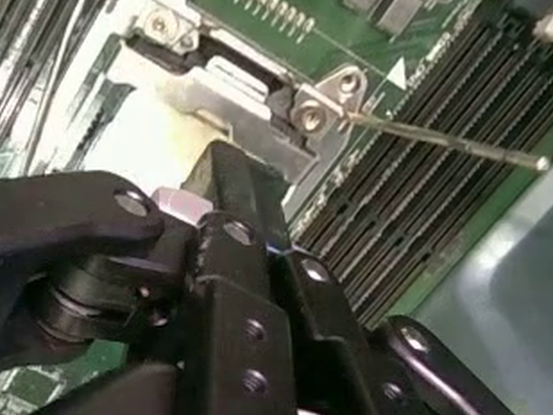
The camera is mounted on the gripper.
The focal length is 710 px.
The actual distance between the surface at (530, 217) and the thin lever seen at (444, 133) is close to 39 mm.
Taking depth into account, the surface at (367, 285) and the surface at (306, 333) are 118 mm apart.
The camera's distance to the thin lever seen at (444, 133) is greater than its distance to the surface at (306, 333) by 95 mm.
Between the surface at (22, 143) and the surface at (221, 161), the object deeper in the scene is the surface at (22, 143).
